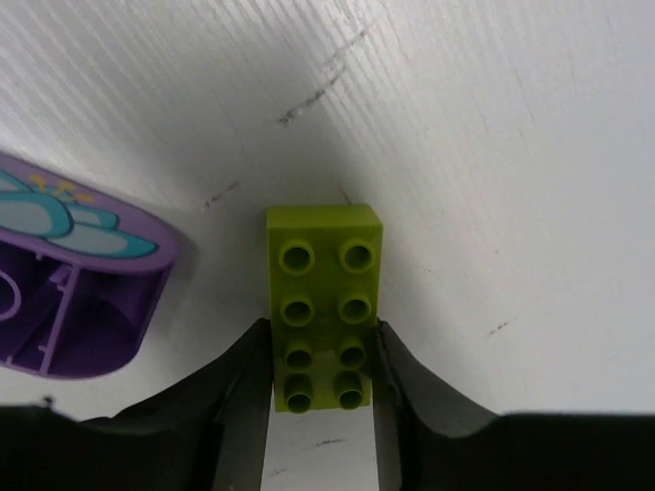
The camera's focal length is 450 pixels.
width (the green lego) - 0.030 meters
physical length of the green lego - 0.064 meters
